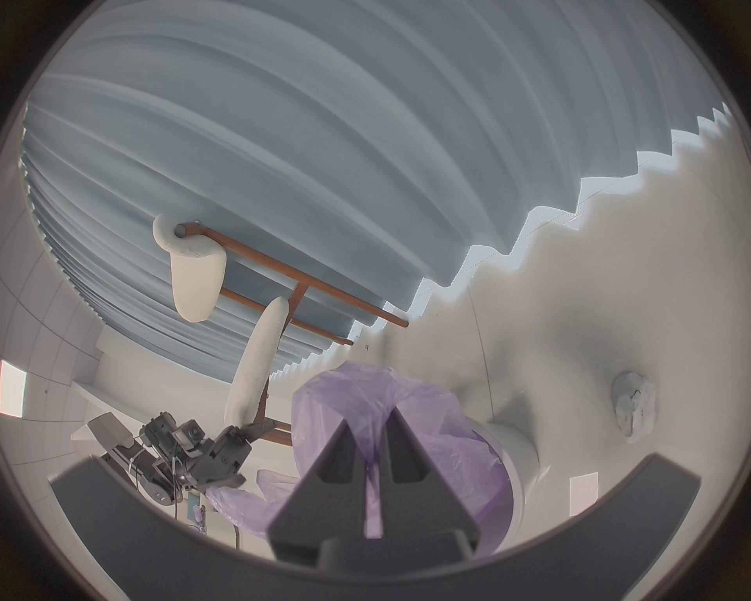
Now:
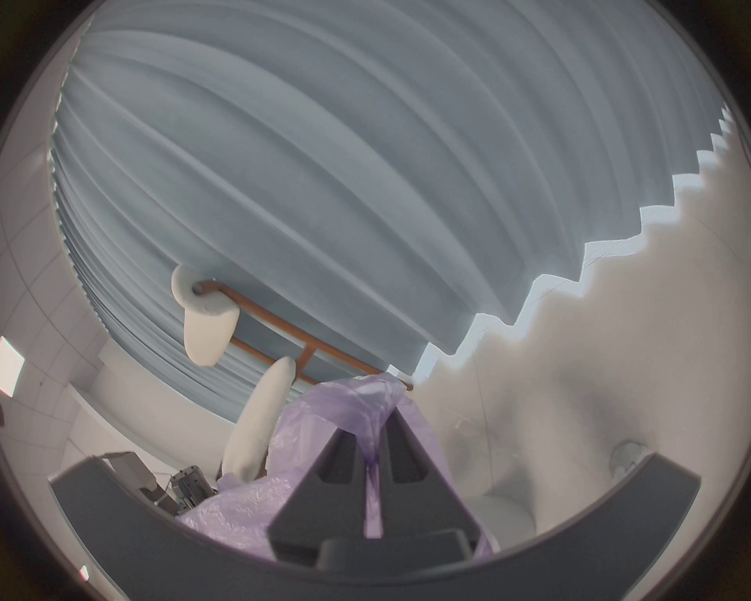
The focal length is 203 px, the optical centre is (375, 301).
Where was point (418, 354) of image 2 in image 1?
[413, 289]
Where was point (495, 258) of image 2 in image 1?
[490, 182]
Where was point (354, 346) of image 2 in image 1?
[348, 283]
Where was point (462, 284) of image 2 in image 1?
[456, 211]
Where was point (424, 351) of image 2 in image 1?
[419, 285]
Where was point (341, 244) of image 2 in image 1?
[328, 168]
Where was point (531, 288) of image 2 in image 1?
[527, 219]
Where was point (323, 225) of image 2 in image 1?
[308, 149]
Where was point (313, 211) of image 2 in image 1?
[297, 135]
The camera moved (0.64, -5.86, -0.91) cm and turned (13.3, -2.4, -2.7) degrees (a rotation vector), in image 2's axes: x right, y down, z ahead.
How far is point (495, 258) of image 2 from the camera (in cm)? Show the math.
Same point in image 1: (490, 182)
Lens distortion: too large to triangulate
Depth ≈ 41.9 cm
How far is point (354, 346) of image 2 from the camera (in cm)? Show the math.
Same point in image 1: (348, 283)
Lens distortion: small
Corrected for the turn = (348, 283) rotated by (-13.3, 2.4, 2.7) degrees = (356, 329)
Shift in y = 329 − 346 = -17 px
Pixels from centre = 329 − 301 = 28 px
Depth = (focal length × move down − pixels from centre × move ahead) / shift = (203 × (-5.86) − 28 × (-0.91)) / (-17) = (-1189.58 − (-25.48)) / (-17) = -1164.1 / (-17) = 68.5 cm
